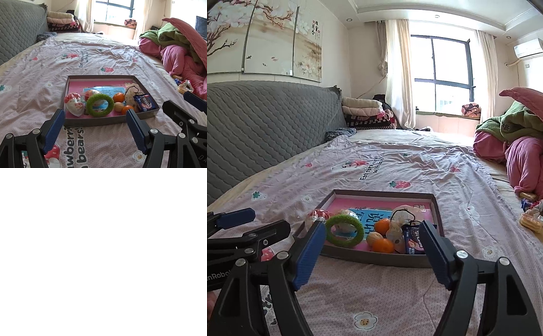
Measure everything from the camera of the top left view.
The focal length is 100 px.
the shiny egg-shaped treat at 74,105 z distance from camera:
0.262 m.
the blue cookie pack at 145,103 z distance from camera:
0.307 m.
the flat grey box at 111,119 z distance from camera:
0.266 m.
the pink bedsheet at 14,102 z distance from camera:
0.264 m.
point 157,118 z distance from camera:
0.306 m.
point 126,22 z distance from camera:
2.586 m.
